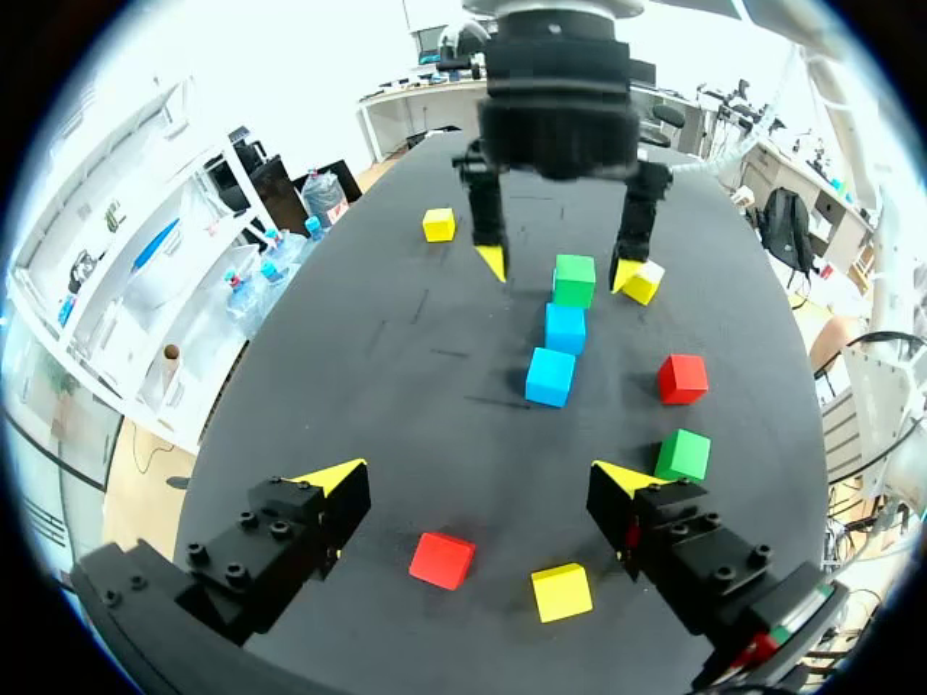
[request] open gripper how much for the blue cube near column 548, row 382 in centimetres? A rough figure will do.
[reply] 3 cm.
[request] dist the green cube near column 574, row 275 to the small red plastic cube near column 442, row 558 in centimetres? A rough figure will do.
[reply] 21 cm.
